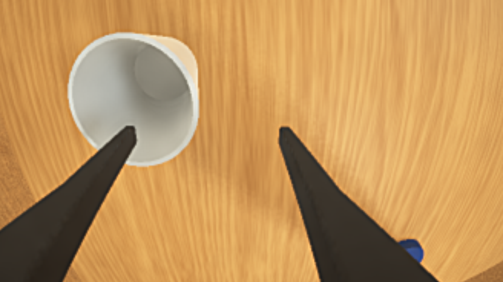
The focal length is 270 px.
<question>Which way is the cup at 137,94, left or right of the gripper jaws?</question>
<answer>left</answer>
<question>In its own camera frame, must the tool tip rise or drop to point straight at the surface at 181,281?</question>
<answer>down</answer>
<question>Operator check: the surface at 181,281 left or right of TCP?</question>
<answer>left</answer>
